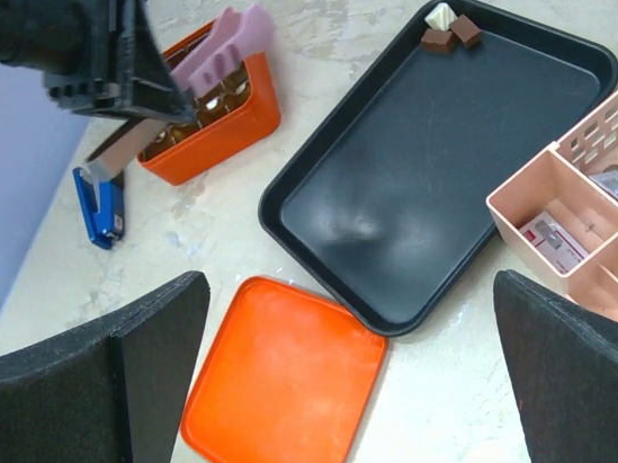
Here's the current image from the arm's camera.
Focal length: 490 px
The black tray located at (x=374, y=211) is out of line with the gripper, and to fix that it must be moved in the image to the left.
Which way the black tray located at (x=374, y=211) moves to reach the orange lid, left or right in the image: left.
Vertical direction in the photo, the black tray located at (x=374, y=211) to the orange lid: down.
